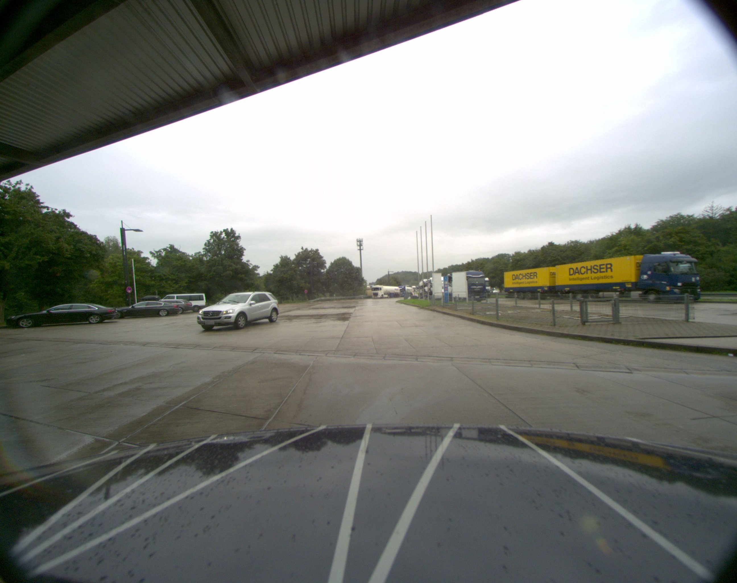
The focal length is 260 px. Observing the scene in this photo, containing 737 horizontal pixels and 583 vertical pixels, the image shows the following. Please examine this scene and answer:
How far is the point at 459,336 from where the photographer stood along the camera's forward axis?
9079mm

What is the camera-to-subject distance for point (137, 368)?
6.30 m

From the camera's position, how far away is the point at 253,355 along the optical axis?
7230mm

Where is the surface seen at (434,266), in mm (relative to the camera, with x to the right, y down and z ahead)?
(7206, -3138, 29053)

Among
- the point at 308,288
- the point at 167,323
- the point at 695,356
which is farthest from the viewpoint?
the point at 308,288

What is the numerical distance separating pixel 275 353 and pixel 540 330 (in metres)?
8.68

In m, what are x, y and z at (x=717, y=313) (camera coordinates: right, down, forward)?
(17.97, 0.97, 13.39)

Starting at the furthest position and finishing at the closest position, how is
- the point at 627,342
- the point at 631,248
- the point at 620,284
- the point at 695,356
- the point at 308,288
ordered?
the point at 308,288 → the point at 631,248 → the point at 620,284 → the point at 627,342 → the point at 695,356

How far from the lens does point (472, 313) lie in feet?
47.0

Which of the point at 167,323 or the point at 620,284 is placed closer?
the point at 167,323

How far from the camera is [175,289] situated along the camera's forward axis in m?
37.4

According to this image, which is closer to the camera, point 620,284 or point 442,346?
point 442,346

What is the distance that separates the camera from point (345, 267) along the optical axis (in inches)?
2558

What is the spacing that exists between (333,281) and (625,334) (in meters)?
60.5

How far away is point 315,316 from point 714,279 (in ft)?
151

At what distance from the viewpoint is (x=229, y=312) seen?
11474 millimetres

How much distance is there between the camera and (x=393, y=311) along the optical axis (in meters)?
21.3

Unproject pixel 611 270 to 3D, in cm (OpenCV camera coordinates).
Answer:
(2194, -218, 2354)

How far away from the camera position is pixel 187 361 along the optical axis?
696 centimetres

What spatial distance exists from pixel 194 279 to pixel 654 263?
54.2 metres

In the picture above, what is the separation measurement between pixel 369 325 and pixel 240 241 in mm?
38826

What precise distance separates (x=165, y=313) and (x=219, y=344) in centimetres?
1863

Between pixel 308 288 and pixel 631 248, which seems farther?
pixel 308 288
